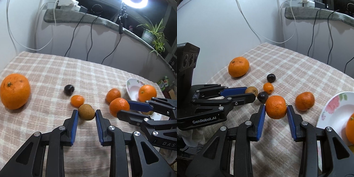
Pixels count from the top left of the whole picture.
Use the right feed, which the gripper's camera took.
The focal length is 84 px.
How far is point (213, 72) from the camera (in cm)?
29.8
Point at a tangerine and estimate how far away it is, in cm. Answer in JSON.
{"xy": [276, 107], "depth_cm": 11.3}
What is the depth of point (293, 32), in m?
0.42
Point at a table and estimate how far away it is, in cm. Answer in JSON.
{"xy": [301, 65], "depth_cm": 25.0}
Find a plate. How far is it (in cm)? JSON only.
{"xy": [337, 100], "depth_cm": 13.1}
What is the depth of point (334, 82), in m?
0.19
